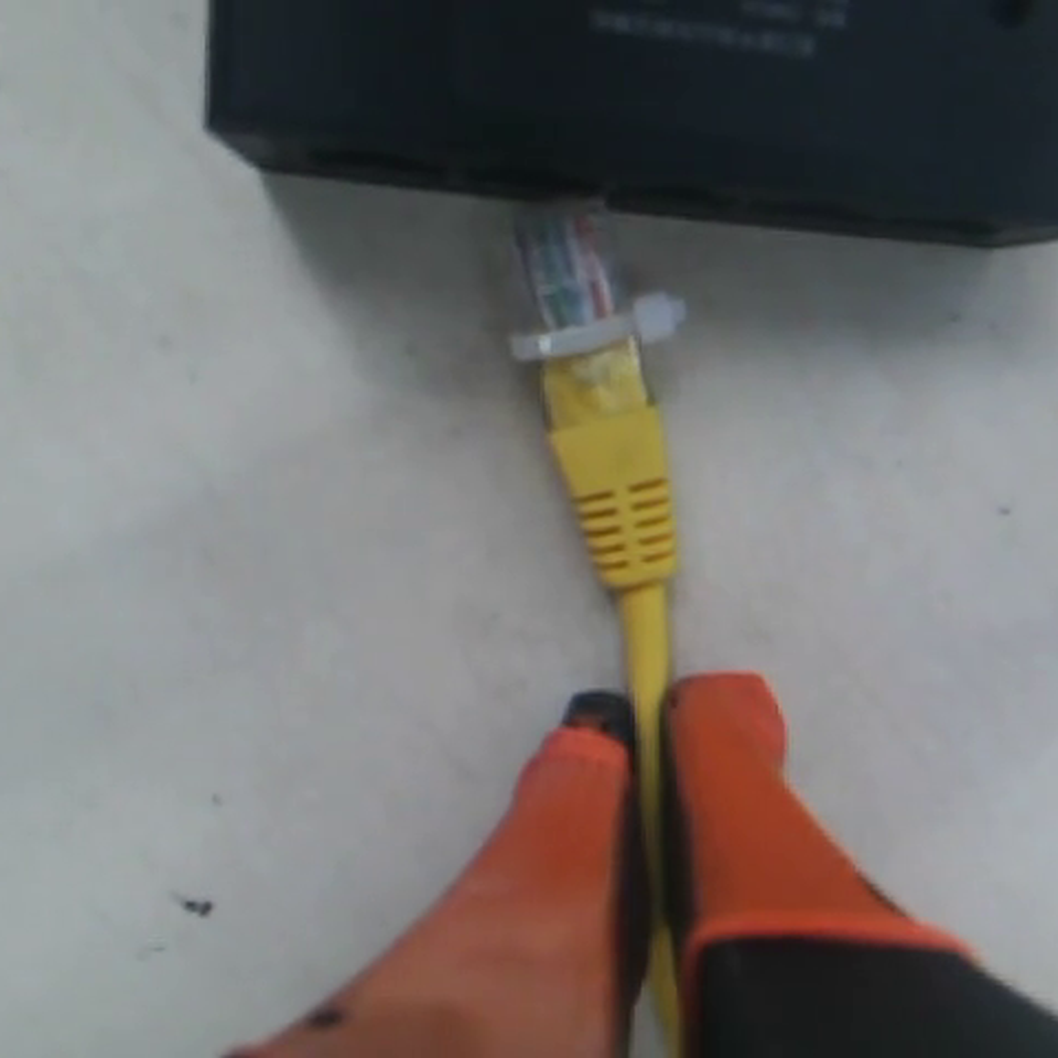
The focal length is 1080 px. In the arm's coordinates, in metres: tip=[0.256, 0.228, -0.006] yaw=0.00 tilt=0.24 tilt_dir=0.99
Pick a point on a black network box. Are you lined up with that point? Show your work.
Black network box: pixel (898, 120)
Going straight down, the gripper lands at: (642, 762)
Gap right in the image ≈ 0.018 m
Gap up in the image ≈ 0.070 m
Image right, in the arm's axes = (cos(yaw), sin(yaw)) = (cos(0.00), sin(0.00)) = (1.000, 0.000)
Image up, in the arm's axes = (-sin(yaw), cos(yaw)) = (0.000, 1.000)
Move = gap right × image right + gap up × image up = 0.018 × (1.000, 0.000) + 0.070 × (0.000, 1.000) = (0.018, 0.070) m
Target = tip + move = (0.256, 0.228) + (0.018, 0.070) = (0.274, 0.298) m
Length of the move = √(0.018² + 0.070²) = 0.072 m
Lined up (within 0.02 m)? 0.072 ≥ 0.02, so no
